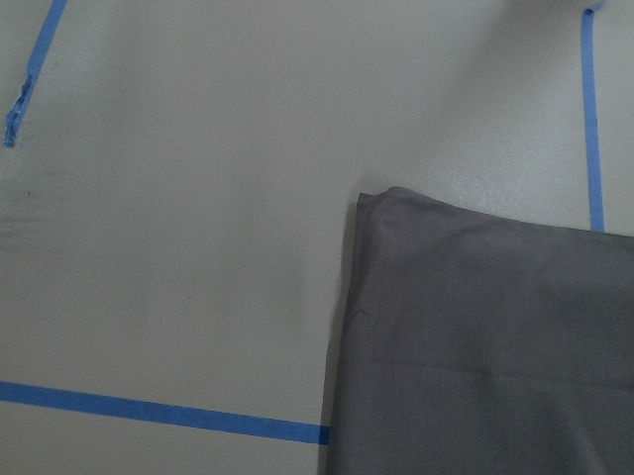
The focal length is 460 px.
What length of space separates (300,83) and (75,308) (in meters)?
0.209

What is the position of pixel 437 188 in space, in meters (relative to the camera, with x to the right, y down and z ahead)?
(0.083, -0.036, 0.317)

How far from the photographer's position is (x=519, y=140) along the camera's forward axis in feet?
1.100

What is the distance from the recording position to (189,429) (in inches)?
10.14

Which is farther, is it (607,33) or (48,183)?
(607,33)

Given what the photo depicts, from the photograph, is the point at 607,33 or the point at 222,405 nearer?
the point at 222,405

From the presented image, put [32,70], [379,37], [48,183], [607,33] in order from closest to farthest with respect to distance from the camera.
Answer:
[48,183], [32,70], [379,37], [607,33]

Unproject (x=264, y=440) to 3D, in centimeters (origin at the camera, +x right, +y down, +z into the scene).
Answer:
(-3.0, 11.3, 26.0)

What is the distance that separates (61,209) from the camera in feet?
0.941

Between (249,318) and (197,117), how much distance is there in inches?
5.59

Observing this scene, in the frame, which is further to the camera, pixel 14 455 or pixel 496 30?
pixel 496 30

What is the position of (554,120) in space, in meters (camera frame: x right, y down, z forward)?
(0.177, -0.090, 0.343)

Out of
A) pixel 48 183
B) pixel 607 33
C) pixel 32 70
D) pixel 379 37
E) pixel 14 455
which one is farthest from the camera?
pixel 607 33

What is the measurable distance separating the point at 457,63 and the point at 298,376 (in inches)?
10.10

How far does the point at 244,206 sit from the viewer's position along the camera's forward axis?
0.299 meters

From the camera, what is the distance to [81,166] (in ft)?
0.971

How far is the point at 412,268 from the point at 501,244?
65 mm

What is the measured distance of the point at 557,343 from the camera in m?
0.293

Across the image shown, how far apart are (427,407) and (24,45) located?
1.177 feet

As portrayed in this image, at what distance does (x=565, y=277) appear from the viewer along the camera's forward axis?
1.008 ft

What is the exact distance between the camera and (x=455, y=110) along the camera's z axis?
337 mm

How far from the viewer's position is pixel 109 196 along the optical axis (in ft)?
0.959

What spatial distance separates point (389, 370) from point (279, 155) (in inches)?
6.16
